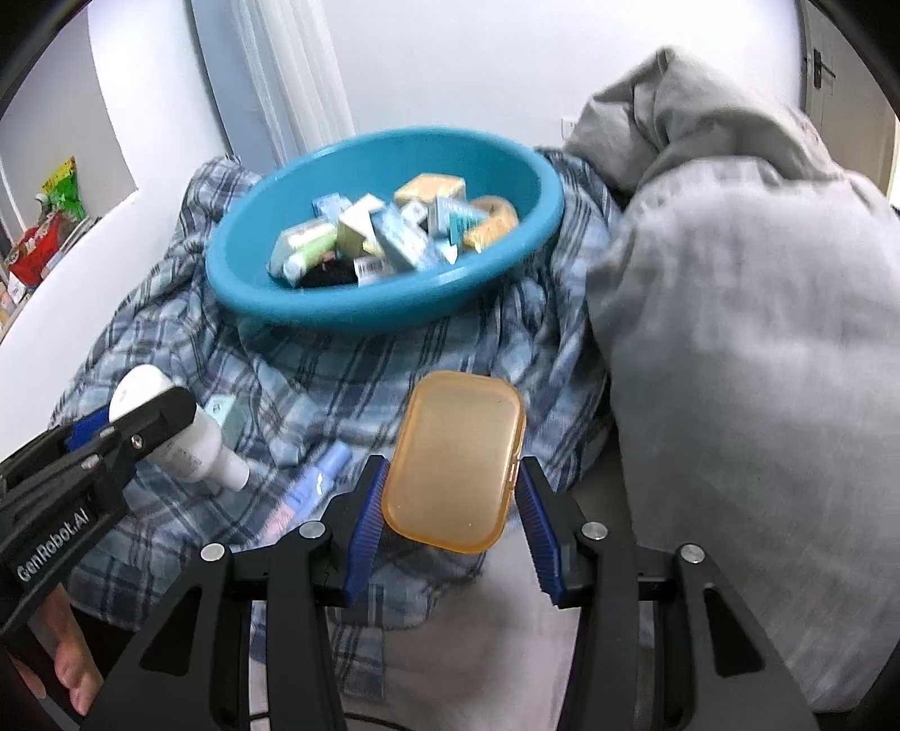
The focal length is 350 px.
1. Is the translucent orange plastic case at <454, 468> too wide for gripper fingers that max out at 1.9 centimetres?
Yes.
2. Suppose the blue plastic basin at <376, 163> doesn't move. Would the translucent orange plastic case at <454, 468> have to travel farther from the camera or closer to the camera to reach it?
Farther.
3. With the blue plastic basin at <376, 163> as the reference, is the translucent orange plastic case at <454, 468> down or up on screen?
Down.
